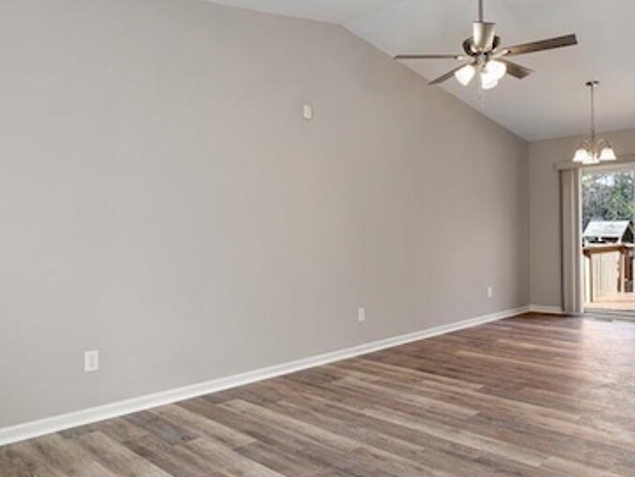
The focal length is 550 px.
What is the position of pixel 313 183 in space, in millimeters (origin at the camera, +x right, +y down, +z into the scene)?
(-14, -474, 4810)

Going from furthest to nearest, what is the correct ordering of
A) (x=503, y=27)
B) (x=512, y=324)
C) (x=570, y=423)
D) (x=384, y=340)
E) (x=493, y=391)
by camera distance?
1. (x=512, y=324)
2. (x=384, y=340)
3. (x=503, y=27)
4. (x=493, y=391)
5. (x=570, y=423)

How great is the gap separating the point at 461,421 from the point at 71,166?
113 inches

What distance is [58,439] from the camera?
3.37 metres

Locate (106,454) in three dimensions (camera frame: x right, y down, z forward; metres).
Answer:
(-1.11, 1.16, 3.09)

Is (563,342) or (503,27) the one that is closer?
(503,27)

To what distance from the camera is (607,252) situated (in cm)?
724

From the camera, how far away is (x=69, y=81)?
11.7ft

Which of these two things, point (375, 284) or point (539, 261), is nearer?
point (375, 284)

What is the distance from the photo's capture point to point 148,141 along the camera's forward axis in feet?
12.7

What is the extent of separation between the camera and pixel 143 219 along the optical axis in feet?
12.6

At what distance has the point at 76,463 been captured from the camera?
300 centimetres

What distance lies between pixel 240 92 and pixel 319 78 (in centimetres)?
84

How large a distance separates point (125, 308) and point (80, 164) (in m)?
0.97

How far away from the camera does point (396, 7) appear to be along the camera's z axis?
4503 millimetres

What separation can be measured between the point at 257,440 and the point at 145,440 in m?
0.65

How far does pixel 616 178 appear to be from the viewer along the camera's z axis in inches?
273

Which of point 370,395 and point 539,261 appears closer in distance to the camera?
point 370,395

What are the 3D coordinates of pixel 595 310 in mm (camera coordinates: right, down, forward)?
(3702, 959, 7032)

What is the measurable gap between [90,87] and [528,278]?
19.9 feet

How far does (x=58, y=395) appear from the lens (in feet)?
11.6

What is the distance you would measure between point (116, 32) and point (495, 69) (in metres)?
2.54

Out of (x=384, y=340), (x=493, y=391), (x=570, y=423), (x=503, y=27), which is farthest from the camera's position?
(x=384, y=340)
